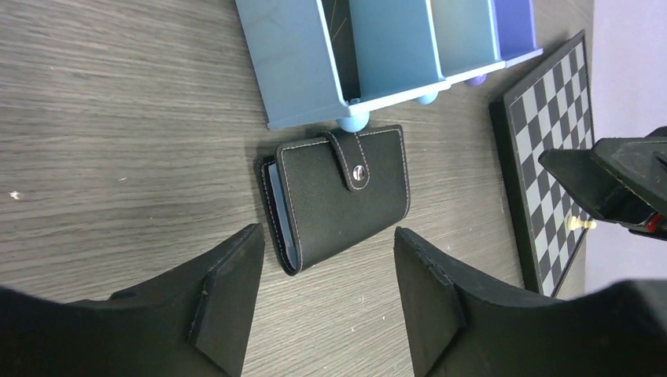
Question: How broad is the wallet near column 334, row 184? Measure in inches.
Answer: Around 2.9 inches

Question: Estimate how far from the lens the wallet near column 334, row 184 is. Measure in inches.
Answer: Around 8.2 inches

